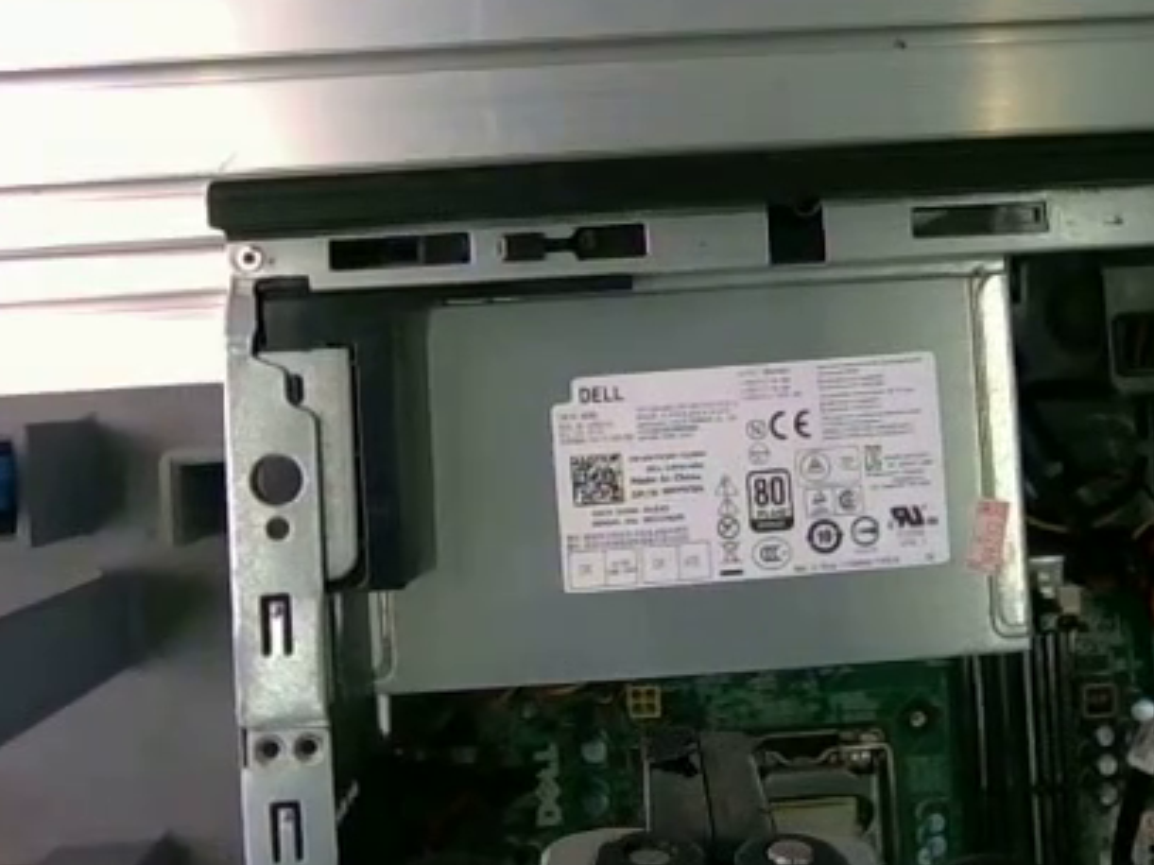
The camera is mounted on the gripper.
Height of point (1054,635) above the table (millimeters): 19
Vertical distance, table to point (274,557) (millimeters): 170
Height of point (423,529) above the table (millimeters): 156
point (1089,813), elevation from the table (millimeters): 22
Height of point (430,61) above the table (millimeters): 0
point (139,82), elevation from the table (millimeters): 0
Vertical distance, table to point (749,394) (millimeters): 156
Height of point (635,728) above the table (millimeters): 19
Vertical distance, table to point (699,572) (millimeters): 155
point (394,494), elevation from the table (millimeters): 166
